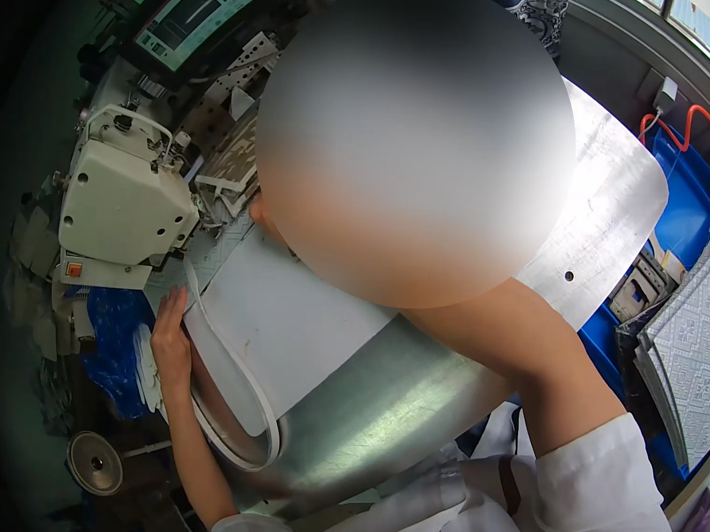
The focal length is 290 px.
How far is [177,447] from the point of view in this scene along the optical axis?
1.005 ft

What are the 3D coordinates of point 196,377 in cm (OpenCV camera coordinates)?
(-27.6, 18.6, 41.3)

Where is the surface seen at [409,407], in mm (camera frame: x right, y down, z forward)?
(93, 256, 469)

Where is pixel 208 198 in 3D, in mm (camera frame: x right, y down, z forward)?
(-228, -104, 397)

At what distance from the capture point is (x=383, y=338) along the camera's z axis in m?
0.449

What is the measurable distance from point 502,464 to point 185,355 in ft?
1.536

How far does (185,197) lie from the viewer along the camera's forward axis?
0.936 ft

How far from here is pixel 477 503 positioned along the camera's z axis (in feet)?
0.581

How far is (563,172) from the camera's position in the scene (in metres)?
0.496

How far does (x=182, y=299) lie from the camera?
41.1cm

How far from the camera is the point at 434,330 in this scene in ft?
0.759

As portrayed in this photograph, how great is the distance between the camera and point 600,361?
263 mm

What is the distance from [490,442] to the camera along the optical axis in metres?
0.385

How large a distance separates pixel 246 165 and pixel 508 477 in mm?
514
